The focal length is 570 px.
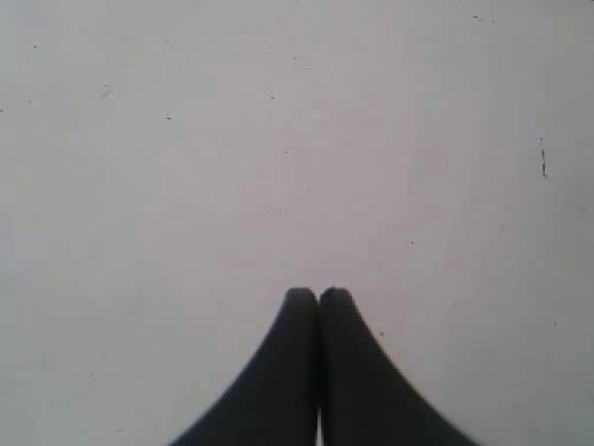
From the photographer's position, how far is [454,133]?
17.11 inches

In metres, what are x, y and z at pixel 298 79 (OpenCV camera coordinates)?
(0.001, -0.117, 0.464)

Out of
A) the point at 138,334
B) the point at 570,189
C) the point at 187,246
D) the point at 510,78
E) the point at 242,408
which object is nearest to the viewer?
the point at 242,408

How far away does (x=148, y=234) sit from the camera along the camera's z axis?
353 millimetres

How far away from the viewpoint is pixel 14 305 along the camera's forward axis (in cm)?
31.7

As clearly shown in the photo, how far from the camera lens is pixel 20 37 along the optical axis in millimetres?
475

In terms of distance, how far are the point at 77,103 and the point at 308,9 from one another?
236 millimetres

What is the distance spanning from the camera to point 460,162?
41.4cm

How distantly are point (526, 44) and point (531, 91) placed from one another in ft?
0.246

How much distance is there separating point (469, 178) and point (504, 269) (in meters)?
0.078

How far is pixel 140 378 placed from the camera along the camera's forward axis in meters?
0.295

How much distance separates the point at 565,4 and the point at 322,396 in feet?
2.009

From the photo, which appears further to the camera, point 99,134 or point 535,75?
point 535,75

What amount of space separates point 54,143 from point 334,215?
199mm

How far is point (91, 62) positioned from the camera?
46.1cm

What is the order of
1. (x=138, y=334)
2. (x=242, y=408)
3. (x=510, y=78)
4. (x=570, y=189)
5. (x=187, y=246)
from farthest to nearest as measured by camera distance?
(x=510, y=78) > (x=570, y=189) > (x=187, y=246) > (x=138, y=334) > (x=242, y=408)

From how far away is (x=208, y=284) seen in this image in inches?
13.09

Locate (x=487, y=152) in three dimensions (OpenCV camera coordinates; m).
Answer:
(0.141, -0.052, 0.422)

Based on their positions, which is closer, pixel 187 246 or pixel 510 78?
pixel 187 246

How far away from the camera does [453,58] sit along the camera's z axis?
0.500m

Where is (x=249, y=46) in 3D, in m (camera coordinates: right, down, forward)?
(-0.042, -0.154, 0.491)

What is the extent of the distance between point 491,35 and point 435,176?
0.211 m

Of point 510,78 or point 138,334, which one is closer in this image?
point 138,334
